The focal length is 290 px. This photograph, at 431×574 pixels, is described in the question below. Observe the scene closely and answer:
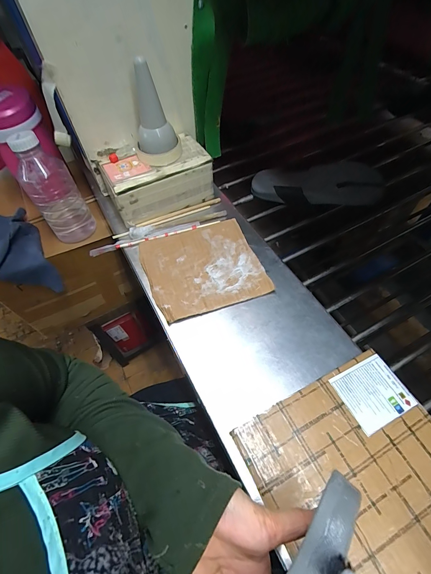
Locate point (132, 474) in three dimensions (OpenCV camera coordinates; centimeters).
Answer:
(-6.6, 14.7, 22.9)

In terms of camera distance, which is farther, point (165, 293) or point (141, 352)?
point (141, 352)

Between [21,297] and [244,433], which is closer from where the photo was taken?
[244,433]

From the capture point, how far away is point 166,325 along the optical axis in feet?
1.487

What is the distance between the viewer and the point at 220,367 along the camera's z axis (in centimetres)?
41.7

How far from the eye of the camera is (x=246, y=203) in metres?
0.688

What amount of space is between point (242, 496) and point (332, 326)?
0.989ft

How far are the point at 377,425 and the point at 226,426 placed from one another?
0.187 meters

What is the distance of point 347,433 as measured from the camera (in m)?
0.359

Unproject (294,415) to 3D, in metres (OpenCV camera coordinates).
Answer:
(0.101, 0.164, 0.374)

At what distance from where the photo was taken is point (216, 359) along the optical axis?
16.66 inches

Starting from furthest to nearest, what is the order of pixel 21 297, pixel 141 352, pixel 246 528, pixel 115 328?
pixel 141 352, pixel 115 328, pixel 21 297, pixel 246 528

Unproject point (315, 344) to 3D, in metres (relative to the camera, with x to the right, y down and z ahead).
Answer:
(0.147, 0.085, 0.429)

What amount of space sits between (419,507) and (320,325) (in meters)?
0.232

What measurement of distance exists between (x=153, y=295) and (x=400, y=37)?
2.945 feet

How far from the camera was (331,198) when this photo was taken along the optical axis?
0.610m

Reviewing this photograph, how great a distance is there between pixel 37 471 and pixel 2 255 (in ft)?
1.996

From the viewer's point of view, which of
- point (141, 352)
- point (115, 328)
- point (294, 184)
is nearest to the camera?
point (294, 184)

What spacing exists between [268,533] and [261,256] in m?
0.402

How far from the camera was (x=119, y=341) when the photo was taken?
3.634 feet

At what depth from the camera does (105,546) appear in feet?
0.554

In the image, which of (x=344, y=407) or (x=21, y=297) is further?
(x=21, y=297)

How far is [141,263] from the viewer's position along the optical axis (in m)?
0.512
